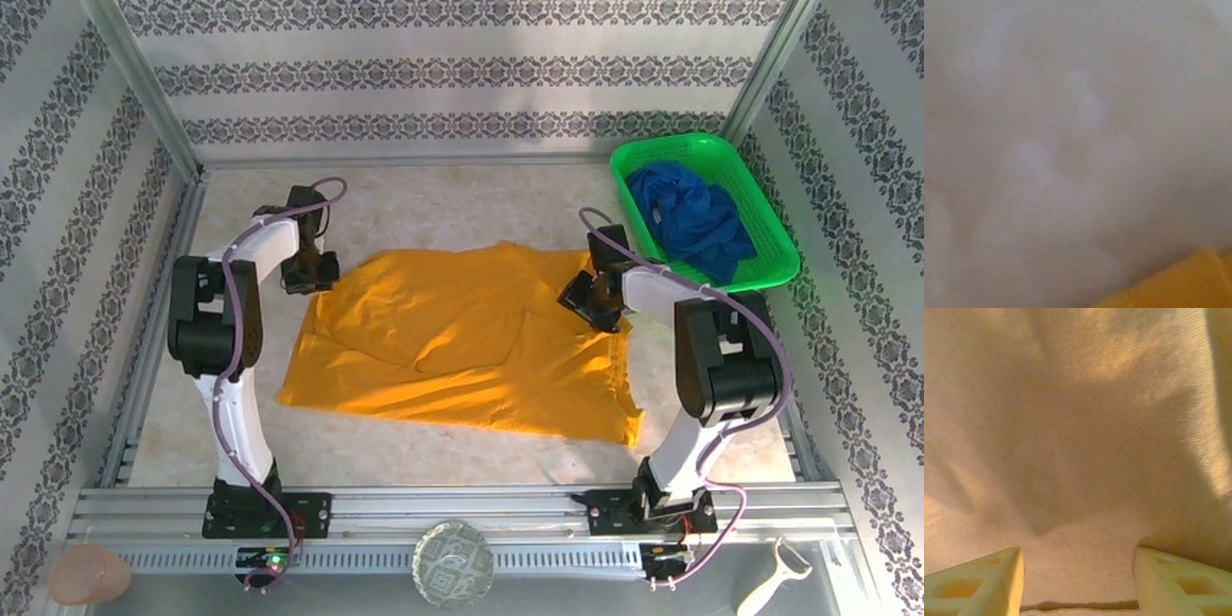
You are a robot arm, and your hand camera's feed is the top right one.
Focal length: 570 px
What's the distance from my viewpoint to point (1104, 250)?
9.7 cm
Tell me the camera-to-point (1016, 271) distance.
9.5 cm
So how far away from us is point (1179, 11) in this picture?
9.2 cm
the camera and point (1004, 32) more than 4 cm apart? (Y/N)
Y
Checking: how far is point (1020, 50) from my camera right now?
8.8 cm
